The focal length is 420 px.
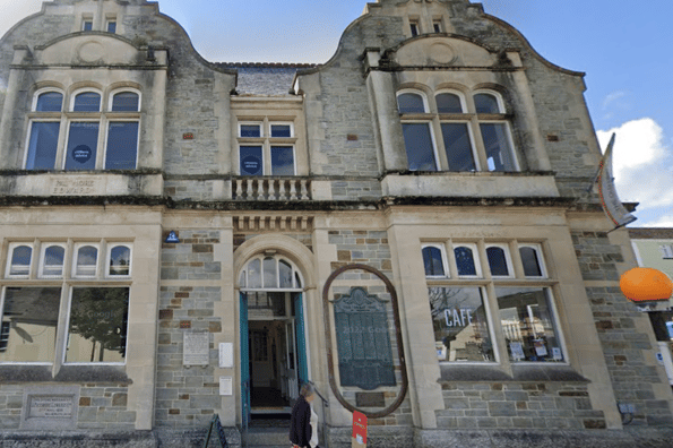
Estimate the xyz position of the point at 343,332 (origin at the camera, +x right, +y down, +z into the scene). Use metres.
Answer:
(0.12, 2.26, 9.00)

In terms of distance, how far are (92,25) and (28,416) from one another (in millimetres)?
9500

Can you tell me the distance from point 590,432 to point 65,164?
12586mm

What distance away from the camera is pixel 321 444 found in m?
8.60

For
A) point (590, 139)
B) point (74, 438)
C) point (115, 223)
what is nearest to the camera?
point (74, 438)

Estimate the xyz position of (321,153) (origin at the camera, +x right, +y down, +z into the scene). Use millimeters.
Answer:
(-376, -1738, 10299)

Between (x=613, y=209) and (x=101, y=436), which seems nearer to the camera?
(x=101, y=436)

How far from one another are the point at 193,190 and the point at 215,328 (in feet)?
10.3

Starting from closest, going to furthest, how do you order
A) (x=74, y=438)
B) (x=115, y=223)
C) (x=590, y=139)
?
(x=74, y=438)
(x=115, y=223)
(x=590, y=139)

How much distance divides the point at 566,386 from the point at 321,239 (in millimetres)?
5844

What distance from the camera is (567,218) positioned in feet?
35.1

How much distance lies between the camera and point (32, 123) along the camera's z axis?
9589 millimetres

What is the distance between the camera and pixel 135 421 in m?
7.74

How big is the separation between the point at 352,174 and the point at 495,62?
5.24m

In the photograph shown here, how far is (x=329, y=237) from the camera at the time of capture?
964 centimetres

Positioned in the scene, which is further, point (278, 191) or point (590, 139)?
point (590, 139)

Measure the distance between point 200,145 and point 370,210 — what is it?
14.3ft

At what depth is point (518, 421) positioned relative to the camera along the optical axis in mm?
8789

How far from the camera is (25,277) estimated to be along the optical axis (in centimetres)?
841

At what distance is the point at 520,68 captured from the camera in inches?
456

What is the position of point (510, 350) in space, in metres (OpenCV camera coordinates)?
(3.72, 2.70, 9.52)

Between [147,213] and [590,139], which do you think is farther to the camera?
[590,139]

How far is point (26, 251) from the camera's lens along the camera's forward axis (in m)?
8.61
